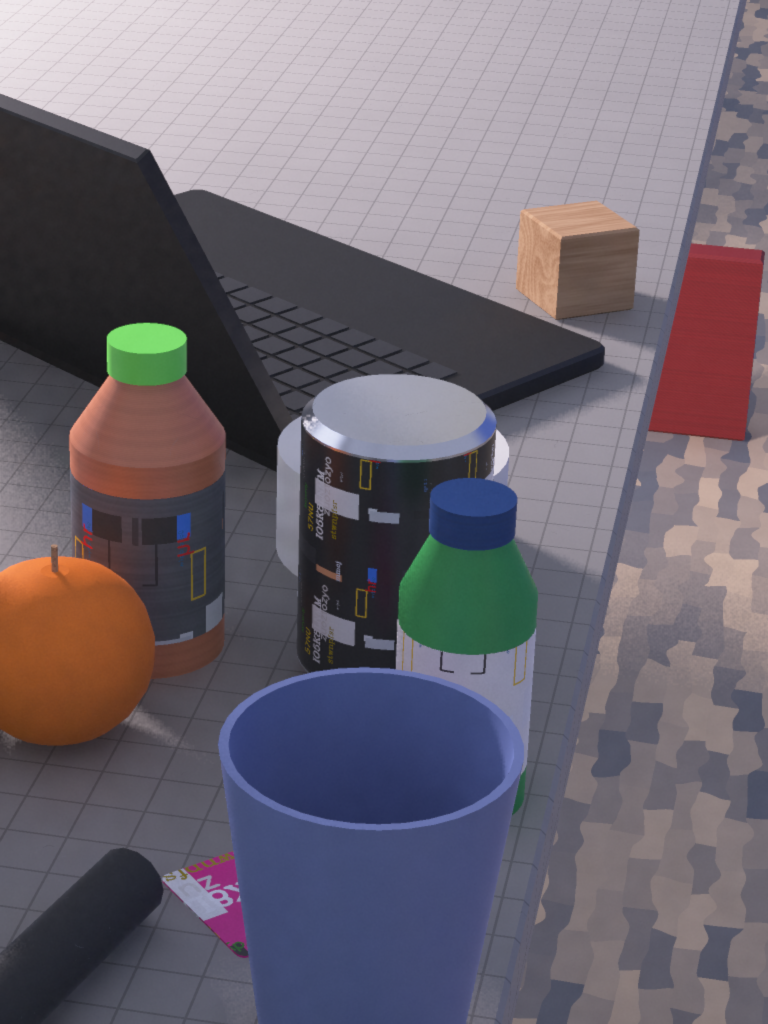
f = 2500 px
sensor-to-pixel column 754, row 536 distance	299 cm.
distance the cube at column 577, row 259 to the can at column 375, row 504	42 cm.
camera-to-laptop at column 279, row 276 distance	133 cm.
